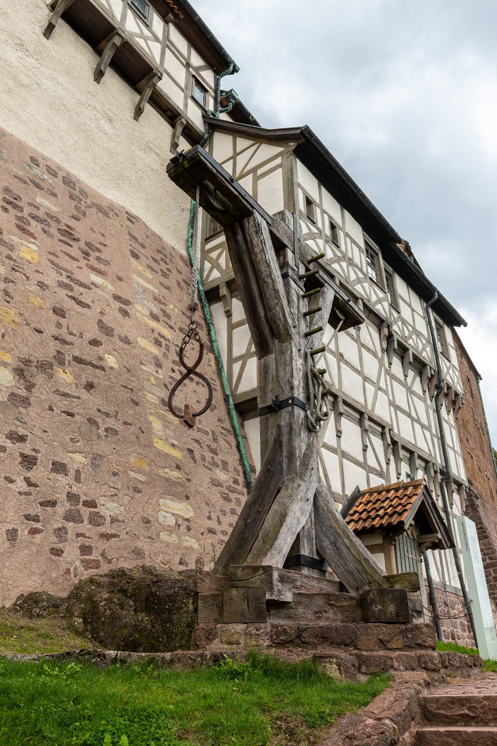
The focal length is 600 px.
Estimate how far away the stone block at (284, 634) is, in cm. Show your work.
Opposite edges: (270, 634), (298, 634)
Physical size ≈ 16.7 cm
Apparent size = 298 - 270 = 28 px
Distance = focal length · physical size / apparent size = 600 · 16.7 / 28 = 357.9 cm
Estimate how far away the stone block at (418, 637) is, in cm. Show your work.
Opposite edges: (405, 635), (435, 635)
Physical size ≈ 17.9 cm
Apparent size = 435 - 405 = 30 px
Distance = focal length · physical size / apparent size = 600 · 17.9 / 30 = 358.0 cm
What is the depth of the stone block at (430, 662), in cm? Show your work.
Opposite edges: (417, 661), (441, 661)
Physical size ≈ 13.6 cm
Apparent size = 441 - 417 = 24 px
Distance = focal length · physical size / apparent size = 600 · 13.6 / 24 = 340.0 cm
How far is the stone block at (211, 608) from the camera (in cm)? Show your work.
Opposite edges: (210, 593), (210, 623)
Physical size ≈ 18.9 cm
Apparent size = 623 - 593 = 30 px
Distance = focal length · physical size / apparent size = 600 · 18.9 / 30 = 378.0 cm
